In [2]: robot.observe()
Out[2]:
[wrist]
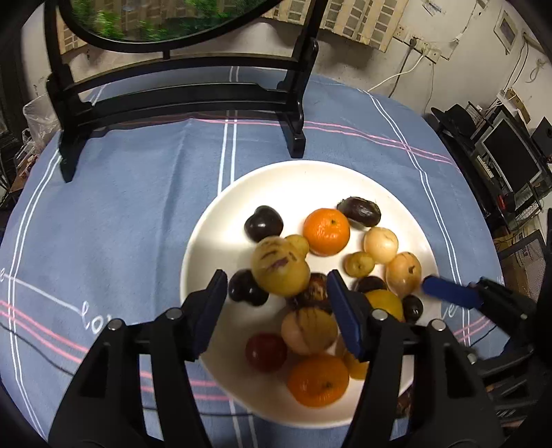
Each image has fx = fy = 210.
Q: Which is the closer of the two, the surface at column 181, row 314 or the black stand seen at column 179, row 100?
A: the surface at column 181, row 314
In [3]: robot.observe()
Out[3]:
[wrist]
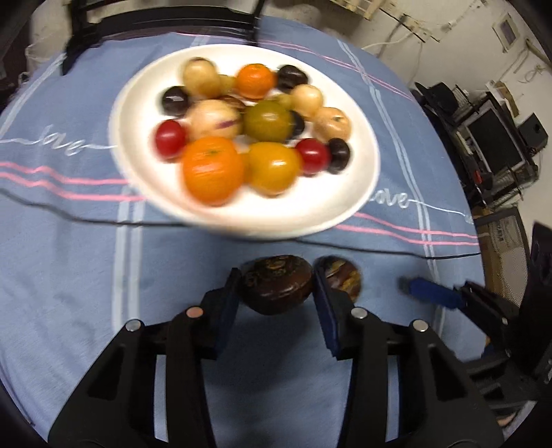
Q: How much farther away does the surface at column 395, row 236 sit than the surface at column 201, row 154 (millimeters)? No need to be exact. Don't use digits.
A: eighty-one millimetres
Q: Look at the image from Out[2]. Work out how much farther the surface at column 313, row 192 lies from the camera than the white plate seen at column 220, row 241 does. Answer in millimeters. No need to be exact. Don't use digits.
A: forty-eight millimetres
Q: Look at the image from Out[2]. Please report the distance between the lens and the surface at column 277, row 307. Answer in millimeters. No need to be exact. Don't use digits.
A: one hundred sixty-nine millimetres
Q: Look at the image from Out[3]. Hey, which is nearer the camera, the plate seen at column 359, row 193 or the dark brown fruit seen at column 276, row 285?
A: the dark brown fruit
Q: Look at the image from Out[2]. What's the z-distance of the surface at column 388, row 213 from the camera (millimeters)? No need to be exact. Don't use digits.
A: two hundred twenty-three millimetres
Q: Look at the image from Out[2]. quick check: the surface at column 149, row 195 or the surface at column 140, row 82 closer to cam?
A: the surface at column 149, row 195
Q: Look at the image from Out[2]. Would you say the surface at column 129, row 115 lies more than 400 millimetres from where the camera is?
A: no
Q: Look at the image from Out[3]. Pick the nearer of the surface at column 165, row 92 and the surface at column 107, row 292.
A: the surface at column 107, row 292
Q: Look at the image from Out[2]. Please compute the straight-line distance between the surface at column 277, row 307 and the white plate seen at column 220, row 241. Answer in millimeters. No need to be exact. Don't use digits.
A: seventy-four millimetres
